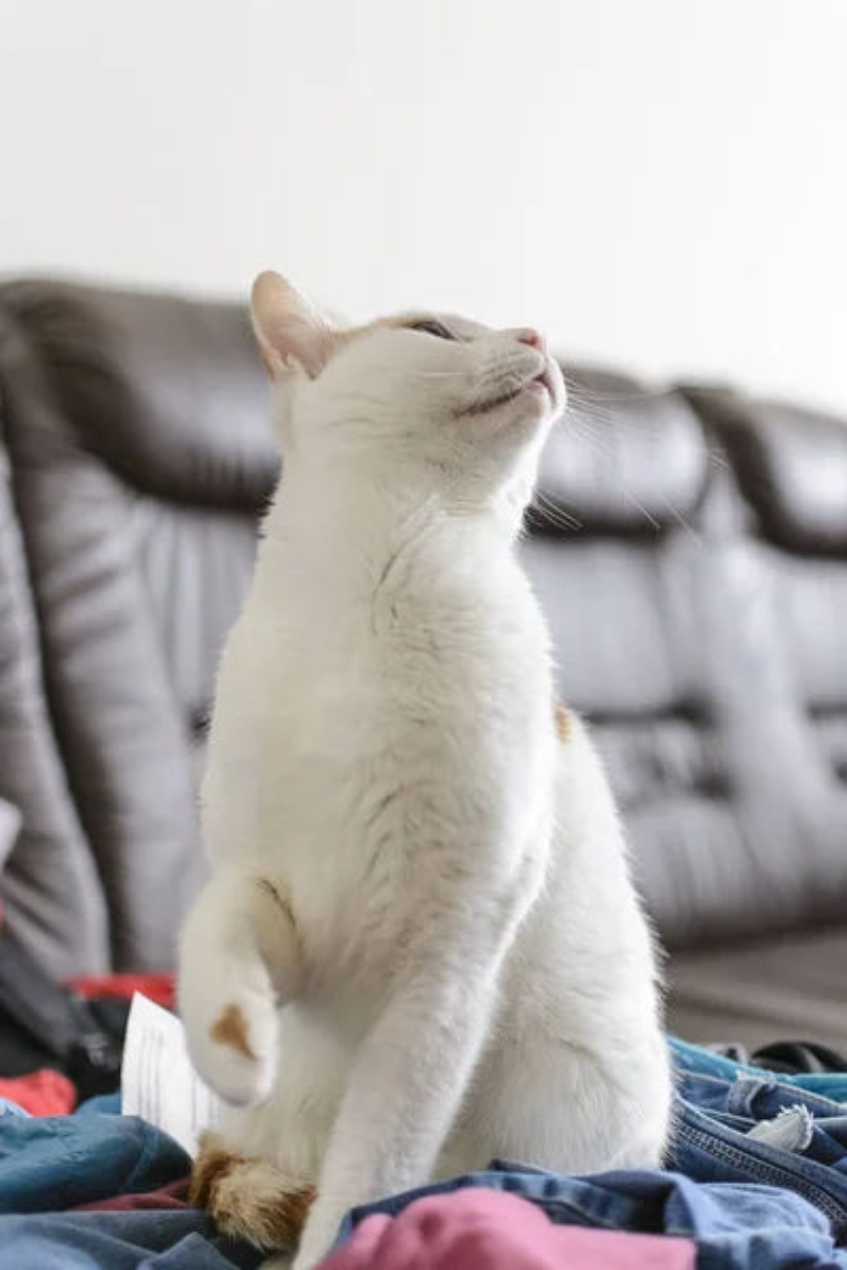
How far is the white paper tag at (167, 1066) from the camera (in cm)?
95.8
